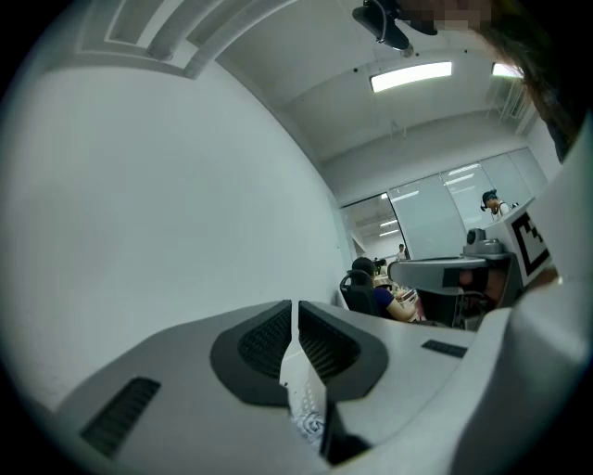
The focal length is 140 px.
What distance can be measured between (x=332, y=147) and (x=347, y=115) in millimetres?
752

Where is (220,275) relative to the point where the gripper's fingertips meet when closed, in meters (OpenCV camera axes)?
(-0.229, 0.063, 0.261)

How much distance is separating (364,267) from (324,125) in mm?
2466

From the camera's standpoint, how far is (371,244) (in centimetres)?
337.5

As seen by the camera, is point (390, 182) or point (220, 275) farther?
point (390, 182)

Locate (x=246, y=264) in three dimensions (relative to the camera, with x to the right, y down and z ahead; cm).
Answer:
(-17.6, 10.4, 46.4)

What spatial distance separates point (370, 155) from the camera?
254.0 cm

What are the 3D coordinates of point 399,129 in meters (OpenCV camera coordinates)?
(2.153, -2.208, 2.099)

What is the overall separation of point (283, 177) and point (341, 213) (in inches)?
70.64

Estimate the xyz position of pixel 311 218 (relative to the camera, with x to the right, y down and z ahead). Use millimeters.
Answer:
(128, -140, 1161)

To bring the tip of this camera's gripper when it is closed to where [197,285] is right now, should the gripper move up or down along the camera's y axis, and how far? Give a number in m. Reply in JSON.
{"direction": "down", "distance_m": 0.075}

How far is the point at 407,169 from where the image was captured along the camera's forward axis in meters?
2.165

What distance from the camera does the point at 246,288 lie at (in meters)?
0.436

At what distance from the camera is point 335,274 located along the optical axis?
1336mm

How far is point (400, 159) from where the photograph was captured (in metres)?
2.228

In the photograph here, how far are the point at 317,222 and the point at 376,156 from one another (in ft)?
8.044

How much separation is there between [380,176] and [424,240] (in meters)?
1.463

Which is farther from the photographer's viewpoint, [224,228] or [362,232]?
[362,232]

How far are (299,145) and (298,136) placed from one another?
0.208 m

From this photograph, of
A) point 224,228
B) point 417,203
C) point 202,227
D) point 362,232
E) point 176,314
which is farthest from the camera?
point 362,232

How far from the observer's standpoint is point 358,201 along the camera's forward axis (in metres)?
2.635

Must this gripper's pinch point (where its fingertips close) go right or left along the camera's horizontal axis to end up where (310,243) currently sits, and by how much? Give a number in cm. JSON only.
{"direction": "right", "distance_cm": 9.6}

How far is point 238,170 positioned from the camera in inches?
21.26

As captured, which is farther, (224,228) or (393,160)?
(393,160)

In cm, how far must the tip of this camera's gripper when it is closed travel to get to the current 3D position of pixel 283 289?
53.1

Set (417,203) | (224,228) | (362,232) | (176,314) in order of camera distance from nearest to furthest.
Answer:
(176,314) < (224,228) < (417,203) < (362,232)

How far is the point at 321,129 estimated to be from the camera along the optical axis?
217.8 centimetres
